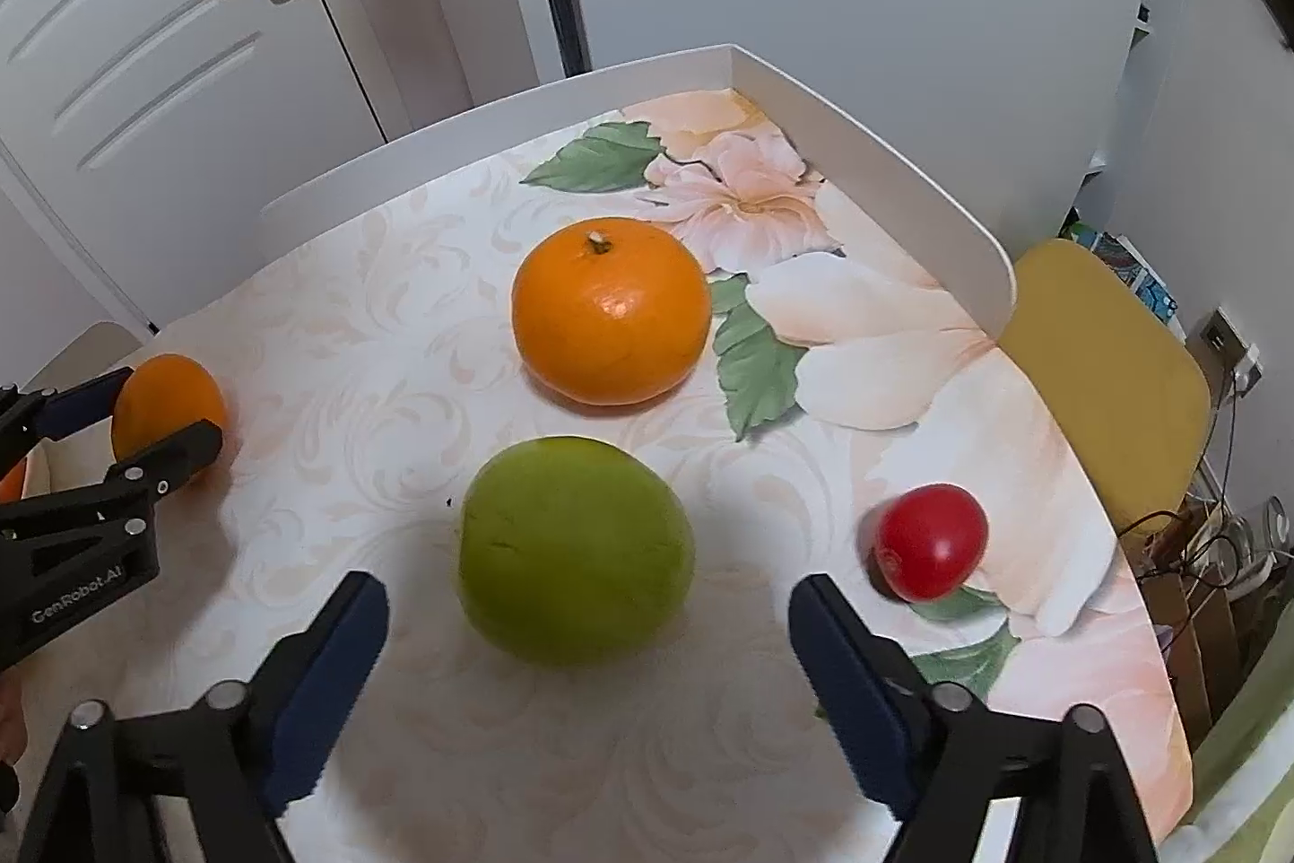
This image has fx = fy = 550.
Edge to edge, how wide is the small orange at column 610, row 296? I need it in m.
0.057 m

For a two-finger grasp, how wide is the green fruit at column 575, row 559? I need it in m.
0.050 m

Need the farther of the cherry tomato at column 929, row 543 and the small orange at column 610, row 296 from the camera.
the small orange

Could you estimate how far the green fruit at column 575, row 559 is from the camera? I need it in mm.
105 mm

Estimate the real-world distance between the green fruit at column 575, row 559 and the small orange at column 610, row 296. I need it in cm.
7.2 cm

